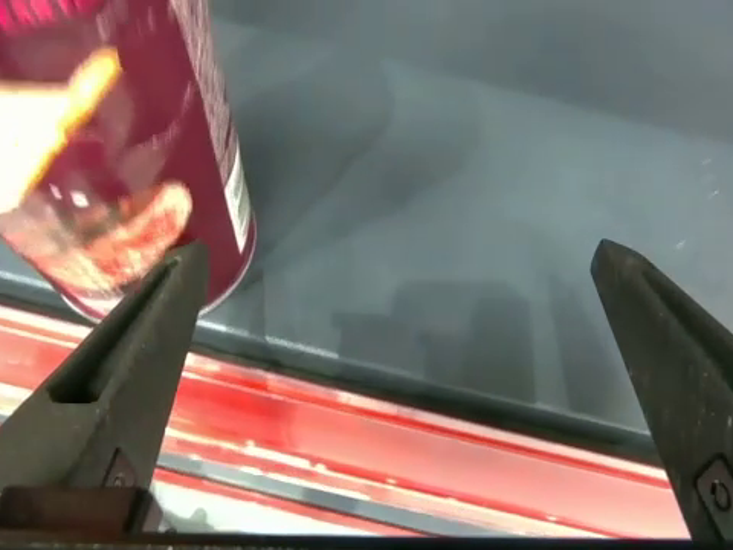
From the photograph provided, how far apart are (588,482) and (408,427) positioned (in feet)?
0.203

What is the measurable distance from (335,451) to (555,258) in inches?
4.19

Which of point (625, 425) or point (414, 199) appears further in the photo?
point (414, 199)

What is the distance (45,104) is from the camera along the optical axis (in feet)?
0.226

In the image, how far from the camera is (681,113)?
23.8 centimetres

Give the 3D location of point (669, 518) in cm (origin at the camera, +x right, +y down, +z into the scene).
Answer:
(10.2, 8.2, 17.0)

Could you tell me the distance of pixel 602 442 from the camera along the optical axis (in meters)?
0.162

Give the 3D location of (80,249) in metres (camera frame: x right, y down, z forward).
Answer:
(-0.061, -0.005, 0.106)

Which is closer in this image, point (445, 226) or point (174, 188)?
point (174, 188)

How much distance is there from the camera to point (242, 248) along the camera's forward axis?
0.507 ft

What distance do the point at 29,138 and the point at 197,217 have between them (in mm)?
46

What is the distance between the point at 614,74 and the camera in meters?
0.244

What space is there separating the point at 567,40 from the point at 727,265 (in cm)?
13.1

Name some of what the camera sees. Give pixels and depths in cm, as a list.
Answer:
- maroon can (100, 155): 8.3 cm

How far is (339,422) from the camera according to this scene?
0.536 ft

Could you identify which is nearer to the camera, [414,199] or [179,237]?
[179,237]

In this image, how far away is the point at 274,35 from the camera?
0.225 m

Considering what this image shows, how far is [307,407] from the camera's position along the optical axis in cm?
16.0
